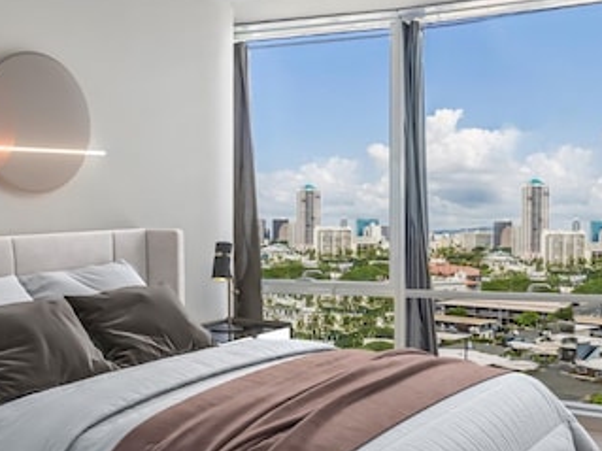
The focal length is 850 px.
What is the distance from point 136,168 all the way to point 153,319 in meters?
1.30

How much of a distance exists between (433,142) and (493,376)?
7.04ft

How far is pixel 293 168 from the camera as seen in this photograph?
5768 millimetres

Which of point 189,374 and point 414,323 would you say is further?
point 414,323

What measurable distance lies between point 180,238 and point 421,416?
2.42 m

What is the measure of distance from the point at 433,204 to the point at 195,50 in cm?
177

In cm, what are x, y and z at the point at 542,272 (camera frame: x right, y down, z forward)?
(143, 28, 491)

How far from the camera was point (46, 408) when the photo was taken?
114 inches

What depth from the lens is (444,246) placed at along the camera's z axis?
5.23 metres

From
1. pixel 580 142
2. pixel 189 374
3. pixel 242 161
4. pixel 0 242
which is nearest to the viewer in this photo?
pixel 189 374

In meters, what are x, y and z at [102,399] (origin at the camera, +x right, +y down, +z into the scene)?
(-0.67, 0.59, 2.92)

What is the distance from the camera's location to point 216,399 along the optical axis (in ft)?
9.70

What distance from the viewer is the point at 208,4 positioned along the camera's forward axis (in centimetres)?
545

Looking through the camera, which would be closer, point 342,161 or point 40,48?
point 40,48

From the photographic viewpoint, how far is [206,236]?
18.0ft

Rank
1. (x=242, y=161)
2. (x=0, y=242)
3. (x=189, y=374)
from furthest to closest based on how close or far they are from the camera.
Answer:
(x=242, y=161)
(x=0, y=242)
(x=189, y=374)

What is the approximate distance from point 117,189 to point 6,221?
0.76 metres

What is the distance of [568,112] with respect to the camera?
479 centimetres

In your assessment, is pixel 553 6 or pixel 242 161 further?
pixel 242 161

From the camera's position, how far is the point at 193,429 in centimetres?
263

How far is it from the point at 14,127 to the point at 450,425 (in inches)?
103

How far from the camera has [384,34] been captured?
5.42m

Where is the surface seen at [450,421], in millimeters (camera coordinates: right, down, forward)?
(503, 662, 2813)
